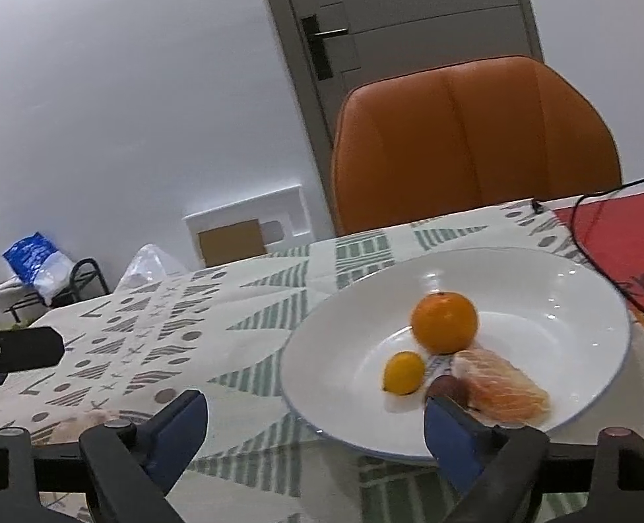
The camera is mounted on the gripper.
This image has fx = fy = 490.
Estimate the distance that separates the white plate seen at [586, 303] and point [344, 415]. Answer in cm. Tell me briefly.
Around 16 cm, point to point.
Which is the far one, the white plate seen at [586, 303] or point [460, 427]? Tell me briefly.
The white plate seen at [586, 303] sits farther back.
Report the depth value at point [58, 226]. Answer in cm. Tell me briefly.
191 cm.
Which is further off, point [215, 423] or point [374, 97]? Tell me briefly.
Point [374, 97] lies farther out.
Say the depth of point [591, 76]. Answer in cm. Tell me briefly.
It's roughly 121 cm from the lens.
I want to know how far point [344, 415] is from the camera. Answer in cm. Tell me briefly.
Point [344, 415] sits about 27 cm away.
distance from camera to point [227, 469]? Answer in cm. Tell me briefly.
Estimated at 26 cm.
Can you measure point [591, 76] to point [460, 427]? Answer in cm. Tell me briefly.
I get 146 cm.
